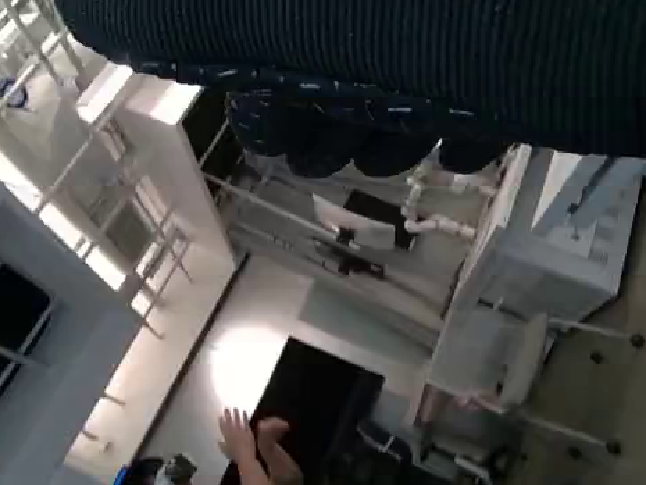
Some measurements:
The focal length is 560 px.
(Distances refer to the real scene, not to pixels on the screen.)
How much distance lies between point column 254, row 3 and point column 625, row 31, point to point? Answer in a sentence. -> The straight-line distance between point column 254, row 3 and point column 625, row 31 is 4.5 centimeters.
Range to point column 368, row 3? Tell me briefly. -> The depth of point column 368, row 3 is 6.9 centimeters.
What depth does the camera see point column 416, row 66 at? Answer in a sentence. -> In camera coordinates, point column 416, row 66 has a depth of 7.0 centimeters.
